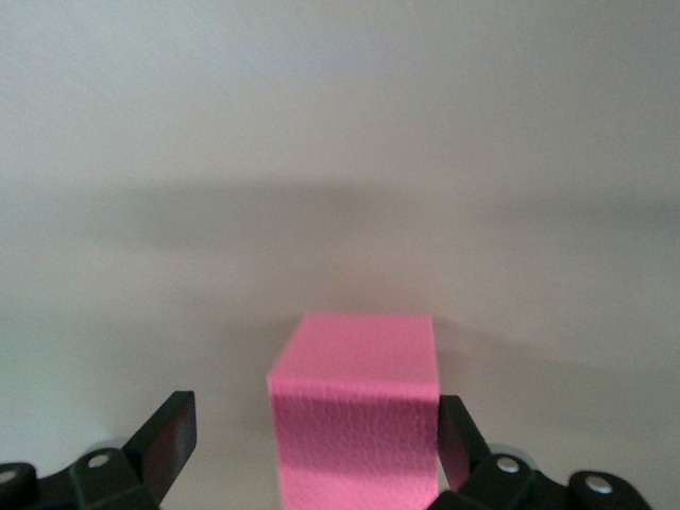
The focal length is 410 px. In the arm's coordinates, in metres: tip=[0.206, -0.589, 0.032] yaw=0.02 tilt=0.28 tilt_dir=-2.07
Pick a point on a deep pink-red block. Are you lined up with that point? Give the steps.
Deep pink-red block: at (356, 409)
Where the gripper would land: (317, 415)
Gap right in the picture ≈ 0.017 m
Gap up in the picture ≈ 0.018 m
Picture right, in the arm's axes = (cos(yaw), sin(yaw)) = (cos(0.02), sin(0.02)) = (1.000, 0.020)
Picture up, in the arm's axes = (-sin(yaw), cos(yaw)) = (-0.020, 1.000)
Move = gap right * picture right + gap up * picture up = 0.017 * (1.000, 0.020) + 0.018 * (-0.020, 1.000) = (0.017, 0.018) m
Target = tip + move = (0.206, -0.589) + (0.017, 0.018) = (0.223, -0.571) m
Distance to move = sqrt(0.017^2 + 0.018^2) = 0.025 m
Lined up (within 0.02 m)? 0.025 >= 0.02, so no
